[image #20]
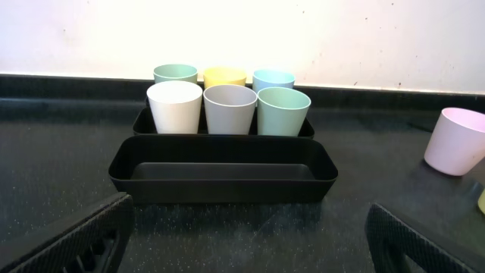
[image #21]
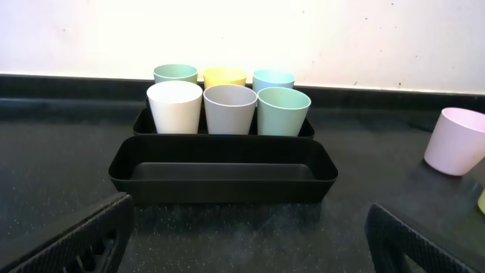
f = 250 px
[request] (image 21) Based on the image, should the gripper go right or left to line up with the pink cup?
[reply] right
